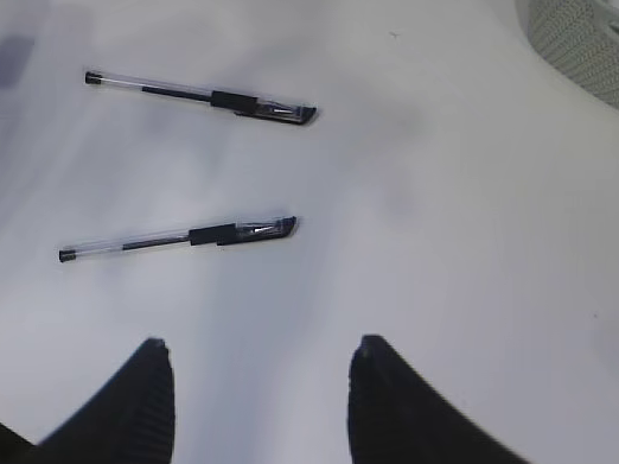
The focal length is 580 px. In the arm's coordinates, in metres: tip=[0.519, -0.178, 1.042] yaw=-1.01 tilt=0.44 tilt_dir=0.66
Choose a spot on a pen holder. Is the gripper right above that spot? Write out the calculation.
Pen holder: pixel (582, 35)
Where the gripper would land: (269, 276)
Gap right in the picture ~ 0.170 m
Gap up in the picture ~ 0.134 m
Picture right, in the arm's axes = (cos(yaw), sin(yaw)) = (cos(-1.01), sin(-1.01)) = (0.532, -0.847)
Picture up, in the arm's axes = (-sin(yaw), cos(yaw)) = (0.847, 0.532)
Move = gap right * picture right + gap up * picture up = 0.170 * (0.532, -0.847) + 0.134 * (0.847, 0.532) = (0.204, -0.073) m
Target = tip + move = (0.519, -0.178) + (0.204, -0.073) = (0.723, -0.251) m
Length of the move = sqrt(0.204**2 + (-0.073)**2) = 0.217 m
Lined up (within 0.02 m)? 0.217 >= 0.02, so no
